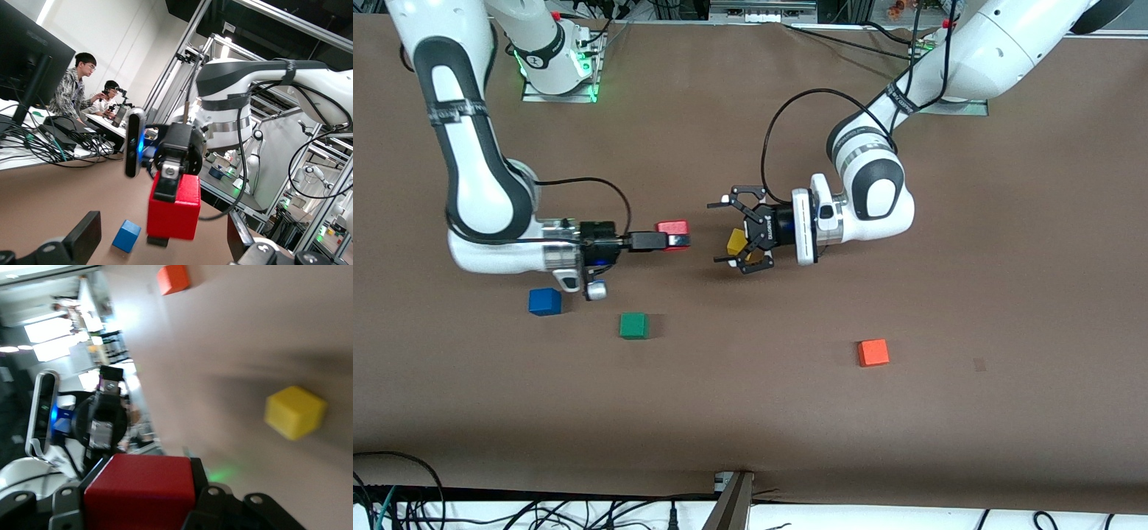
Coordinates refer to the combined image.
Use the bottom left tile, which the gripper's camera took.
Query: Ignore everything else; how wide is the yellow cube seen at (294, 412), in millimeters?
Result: Approximately 80 millimeters
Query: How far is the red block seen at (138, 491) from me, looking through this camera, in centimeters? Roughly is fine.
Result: Approximately 11 centimeters
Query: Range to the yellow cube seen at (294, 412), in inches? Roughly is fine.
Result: Approximately 12 inches
